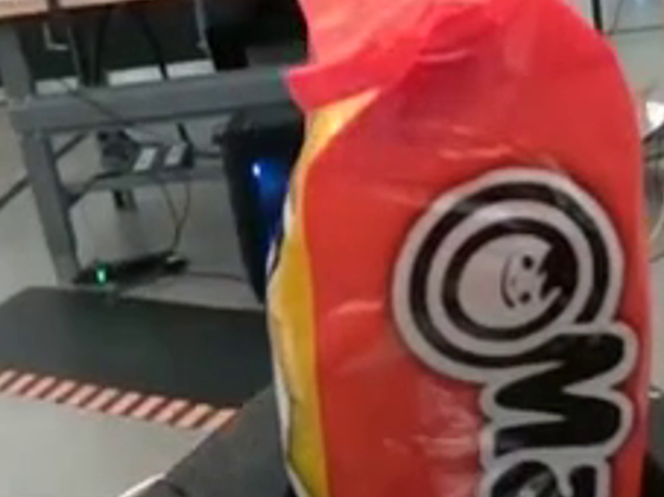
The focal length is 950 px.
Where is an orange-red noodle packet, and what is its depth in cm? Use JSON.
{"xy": [469, 375], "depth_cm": 7.1}
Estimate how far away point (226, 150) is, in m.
2.281
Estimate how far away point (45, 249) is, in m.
2.969
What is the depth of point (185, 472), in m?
0.075
